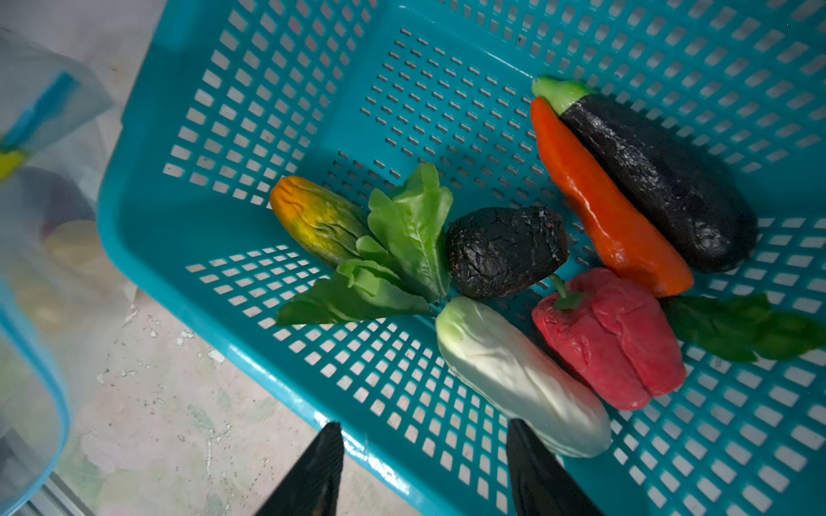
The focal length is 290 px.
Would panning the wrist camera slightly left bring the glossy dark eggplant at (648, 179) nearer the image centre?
no
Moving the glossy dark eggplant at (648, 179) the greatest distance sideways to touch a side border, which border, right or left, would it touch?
left
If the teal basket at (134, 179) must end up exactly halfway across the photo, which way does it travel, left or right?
right
